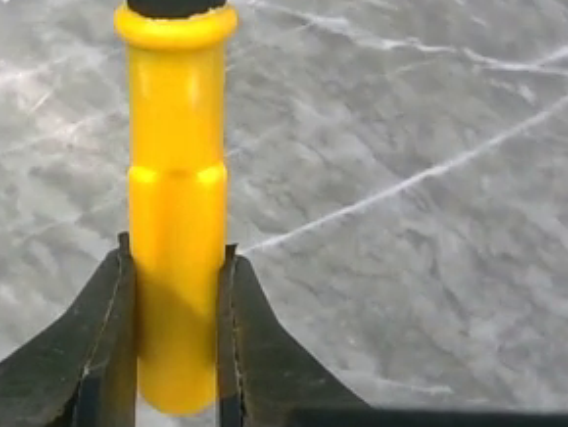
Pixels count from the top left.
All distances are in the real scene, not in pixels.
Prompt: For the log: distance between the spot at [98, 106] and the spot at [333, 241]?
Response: I'd say 11.2 cm.

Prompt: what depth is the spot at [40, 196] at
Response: Depth: 30.0 cm.

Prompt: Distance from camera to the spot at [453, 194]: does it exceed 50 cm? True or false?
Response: False

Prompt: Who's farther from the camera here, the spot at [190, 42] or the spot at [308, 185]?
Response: It's the spot at [308, 185].

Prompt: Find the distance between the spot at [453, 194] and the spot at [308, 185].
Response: Roughly 6.3 cm.

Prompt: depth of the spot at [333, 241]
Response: Maybe 32.3 cm.

